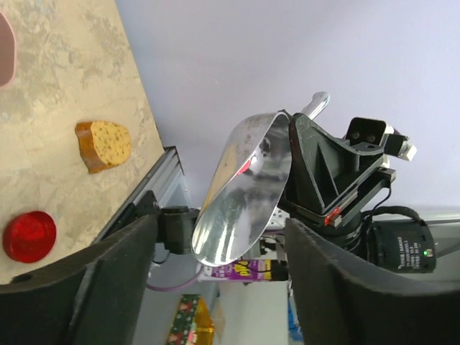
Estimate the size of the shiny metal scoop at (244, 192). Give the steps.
Actual span ≈ 10.1 cm
Opposite edges: (217, 265), (275, 112)
Span in pixels = √((275 - 217)² + (265 - 112)²) = 164 px
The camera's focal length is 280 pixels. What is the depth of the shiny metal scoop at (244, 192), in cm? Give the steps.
Distance from the camera = focal length × actual span / span in pixels = 280 × 10.1 / 164 = 17.2 cm
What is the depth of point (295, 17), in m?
0.598
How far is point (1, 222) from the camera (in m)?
0.325
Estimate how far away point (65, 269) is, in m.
0.078
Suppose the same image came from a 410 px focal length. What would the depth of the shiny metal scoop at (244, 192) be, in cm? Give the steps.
Distance from the camera = focal length × actual span / span in pixels = 410 × 10.1 / 164 = 25.2 cm
